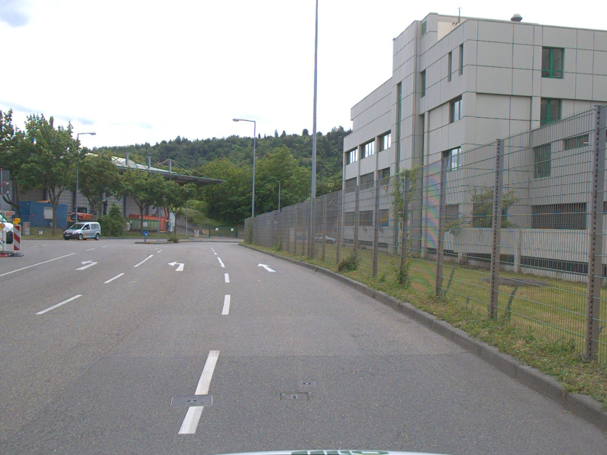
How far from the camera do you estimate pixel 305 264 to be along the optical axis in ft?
78.7

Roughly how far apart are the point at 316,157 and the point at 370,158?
43.2 metres

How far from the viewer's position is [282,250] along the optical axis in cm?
3545

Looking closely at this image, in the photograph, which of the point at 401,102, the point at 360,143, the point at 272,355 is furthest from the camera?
the point at 360,143

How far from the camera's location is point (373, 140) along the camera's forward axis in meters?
67.5

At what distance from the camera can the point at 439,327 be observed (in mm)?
9040

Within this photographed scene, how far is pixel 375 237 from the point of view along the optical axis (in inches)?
643

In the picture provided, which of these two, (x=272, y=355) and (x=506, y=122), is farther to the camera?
(x=506, y=122)

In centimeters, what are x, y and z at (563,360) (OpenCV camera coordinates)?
(263, 128, 619)

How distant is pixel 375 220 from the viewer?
16434 millimetres

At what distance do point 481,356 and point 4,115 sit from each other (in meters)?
66.5

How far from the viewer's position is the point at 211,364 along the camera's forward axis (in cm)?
694

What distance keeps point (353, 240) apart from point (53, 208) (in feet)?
221

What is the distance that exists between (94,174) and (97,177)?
25.5 inches

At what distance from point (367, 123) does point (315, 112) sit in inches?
1757

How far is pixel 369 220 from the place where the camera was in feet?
56.3

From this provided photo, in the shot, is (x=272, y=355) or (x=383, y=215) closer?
(x=272, y=355)

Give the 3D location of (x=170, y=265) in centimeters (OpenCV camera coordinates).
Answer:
(-510, 141, 2348)

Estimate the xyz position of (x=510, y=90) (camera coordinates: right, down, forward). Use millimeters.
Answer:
(14892, -9381, 43810)

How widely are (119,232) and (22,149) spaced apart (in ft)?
58.3

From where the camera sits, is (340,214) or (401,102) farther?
(401,102)

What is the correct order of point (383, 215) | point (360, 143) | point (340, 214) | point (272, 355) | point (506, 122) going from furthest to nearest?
1. point (360, 143)
2. point (506, 122)
3. point (340, 214)
4. point (383, 215)
5. point (272, 355)

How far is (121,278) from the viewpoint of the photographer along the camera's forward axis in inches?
698
